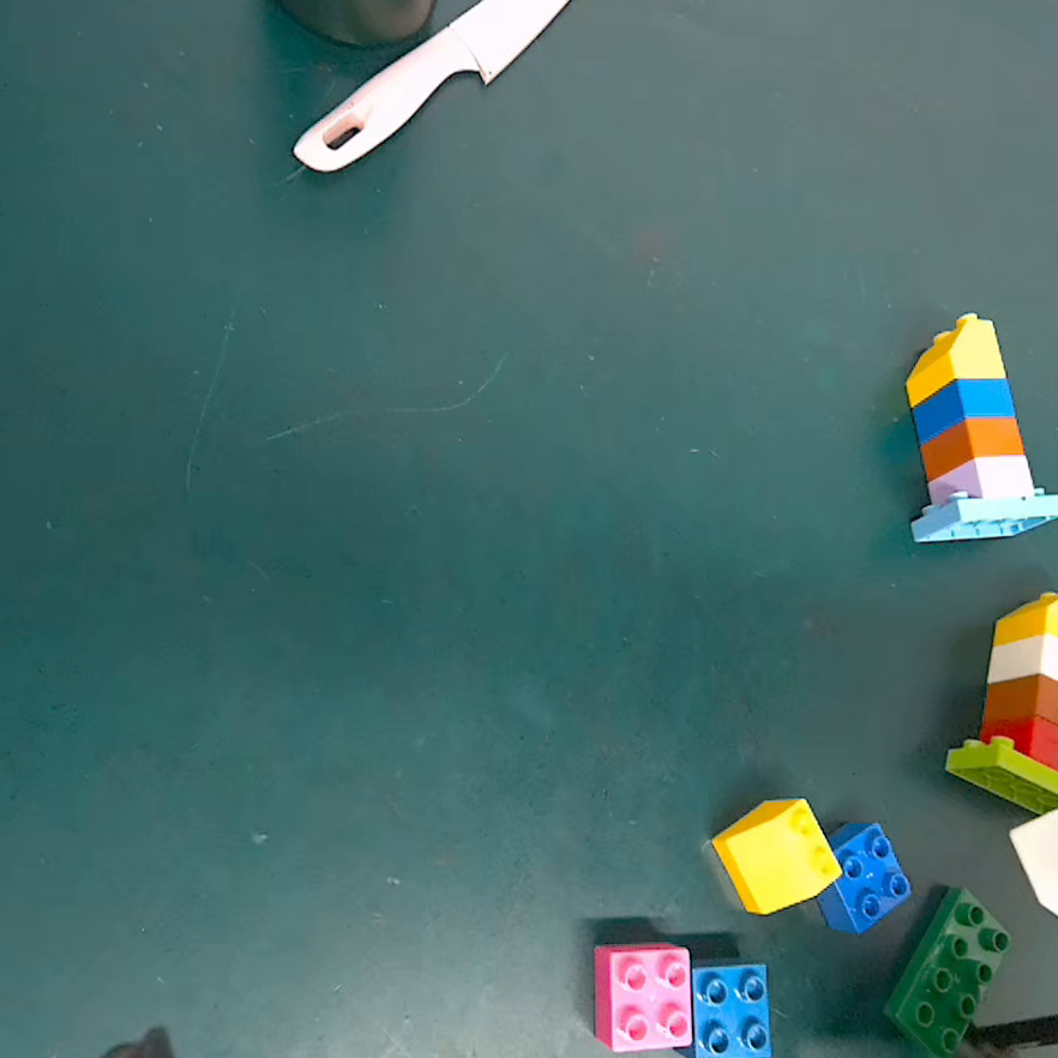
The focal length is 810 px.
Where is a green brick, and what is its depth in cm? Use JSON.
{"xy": [962, 948], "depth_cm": 34.1}
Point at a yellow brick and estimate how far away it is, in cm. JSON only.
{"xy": [779, 858], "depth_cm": 31.2}
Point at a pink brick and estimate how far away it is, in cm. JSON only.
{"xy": [642, 973], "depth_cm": 29.7}
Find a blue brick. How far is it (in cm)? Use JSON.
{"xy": [866, 893], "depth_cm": 33.0}
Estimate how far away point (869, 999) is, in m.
0.338
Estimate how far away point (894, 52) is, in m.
0.449
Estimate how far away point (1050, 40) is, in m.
0.493
